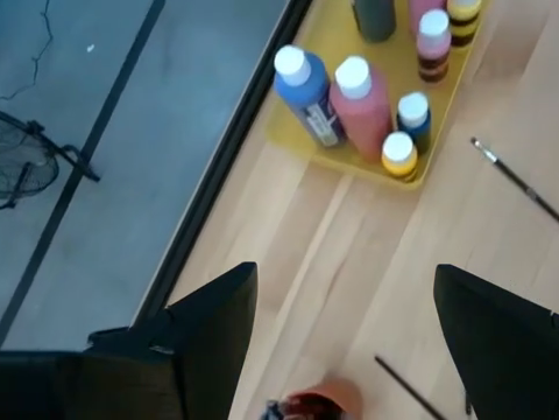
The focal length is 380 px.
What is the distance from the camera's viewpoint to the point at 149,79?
1.749 m

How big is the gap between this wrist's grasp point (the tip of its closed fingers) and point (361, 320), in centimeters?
33.5

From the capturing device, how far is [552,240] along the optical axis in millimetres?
363

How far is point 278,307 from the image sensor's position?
1.493 ft

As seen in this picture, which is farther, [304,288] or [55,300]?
[55,300]

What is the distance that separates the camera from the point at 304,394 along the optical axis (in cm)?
33.2

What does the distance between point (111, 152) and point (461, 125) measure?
1.643 meters

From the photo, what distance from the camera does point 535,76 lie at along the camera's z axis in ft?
1.307

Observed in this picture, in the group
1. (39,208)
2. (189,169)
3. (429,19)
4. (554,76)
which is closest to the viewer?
(429,19)

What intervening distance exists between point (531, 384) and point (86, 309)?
1.819m

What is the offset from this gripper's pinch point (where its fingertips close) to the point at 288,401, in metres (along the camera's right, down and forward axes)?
(-0.011, 0.145, 0.214)

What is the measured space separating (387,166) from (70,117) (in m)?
1.912

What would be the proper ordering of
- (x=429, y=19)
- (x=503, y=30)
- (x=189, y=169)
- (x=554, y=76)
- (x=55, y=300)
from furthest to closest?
(x=55, y=300), (x=189, y=169), (x=503, y=30), (x=554, y=76), (x=429, y=19)

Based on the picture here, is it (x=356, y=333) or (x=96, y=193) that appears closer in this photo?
(x=356, y=333)

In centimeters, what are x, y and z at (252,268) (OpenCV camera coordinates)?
(-0.7, 1.6, 10.2)

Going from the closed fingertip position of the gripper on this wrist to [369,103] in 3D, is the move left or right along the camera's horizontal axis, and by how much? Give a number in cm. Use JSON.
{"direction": "right", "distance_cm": 5.8}

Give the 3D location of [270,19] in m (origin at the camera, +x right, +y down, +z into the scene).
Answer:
(-0.034, -0.798, 1.589)

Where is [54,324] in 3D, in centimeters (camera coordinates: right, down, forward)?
(-95.8, 49.0, 167.3)

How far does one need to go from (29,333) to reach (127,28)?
4.770ft

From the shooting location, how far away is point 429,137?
388 mm

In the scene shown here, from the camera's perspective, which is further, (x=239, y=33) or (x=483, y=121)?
(x=239, y=33)

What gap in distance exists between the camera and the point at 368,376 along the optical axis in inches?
15.88

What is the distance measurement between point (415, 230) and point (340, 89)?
0.189 metres

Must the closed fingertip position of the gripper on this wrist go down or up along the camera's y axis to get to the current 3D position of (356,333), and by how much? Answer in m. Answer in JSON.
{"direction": "down", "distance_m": 0.118}

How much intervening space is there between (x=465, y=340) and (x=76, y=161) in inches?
71.88

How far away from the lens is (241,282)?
0.090 meters

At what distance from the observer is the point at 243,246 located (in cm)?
48.7
